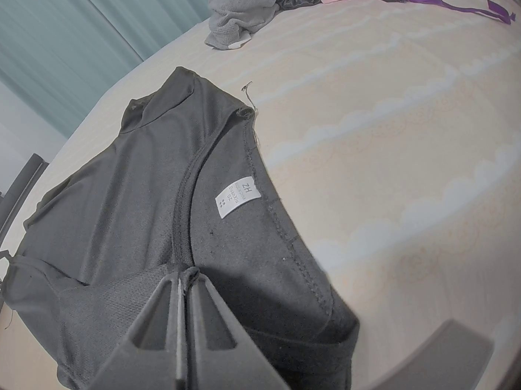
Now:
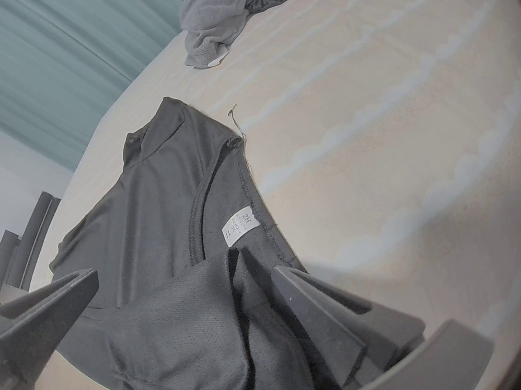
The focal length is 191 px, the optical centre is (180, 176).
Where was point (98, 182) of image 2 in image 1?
[90, 146]
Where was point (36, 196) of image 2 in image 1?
[26, 157]
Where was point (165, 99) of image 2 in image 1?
[178, 69]
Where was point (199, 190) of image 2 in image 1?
[197, 156]
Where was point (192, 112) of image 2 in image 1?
[204, 83]
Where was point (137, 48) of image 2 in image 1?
[157, 30]
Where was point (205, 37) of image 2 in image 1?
[231, 18]
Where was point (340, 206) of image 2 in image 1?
[356, 187]
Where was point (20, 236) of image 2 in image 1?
[3, 193]
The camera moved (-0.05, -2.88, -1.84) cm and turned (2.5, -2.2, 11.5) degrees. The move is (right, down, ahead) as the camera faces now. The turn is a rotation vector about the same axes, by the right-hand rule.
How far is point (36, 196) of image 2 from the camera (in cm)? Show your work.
In image 1: (26, 157)
Lens distortion: too large to triangulate
Depth by eye ≈ 207.3 cm
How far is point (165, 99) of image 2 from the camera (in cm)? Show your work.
In image 1: (178, 69)
Lens distortion: too large to triangulate
Depth by eye ≈ 32.2 cm
